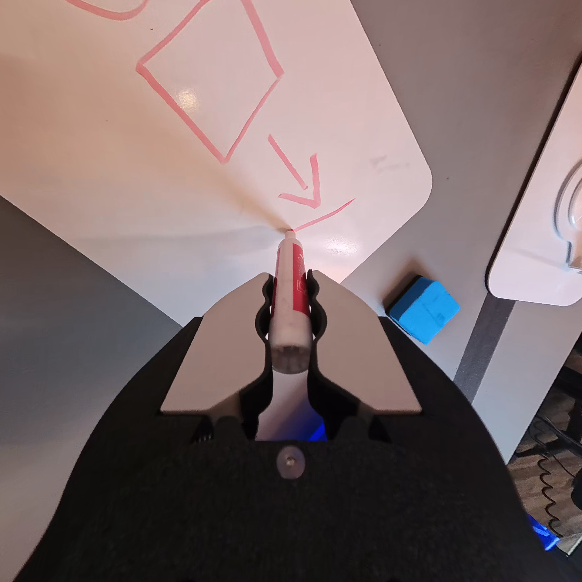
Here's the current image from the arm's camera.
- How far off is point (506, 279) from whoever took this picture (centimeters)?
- Approximately 25.8 centimeters.
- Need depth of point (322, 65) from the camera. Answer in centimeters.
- The camera is 15.7 centimeters from point (322, 65).
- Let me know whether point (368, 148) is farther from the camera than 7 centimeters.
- Yes.
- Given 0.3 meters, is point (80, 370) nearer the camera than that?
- Yes.
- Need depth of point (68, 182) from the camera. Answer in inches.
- It's roughly 5.7 inches from the lens.
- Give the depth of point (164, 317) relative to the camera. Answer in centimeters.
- It's 18.6 centimeters away.
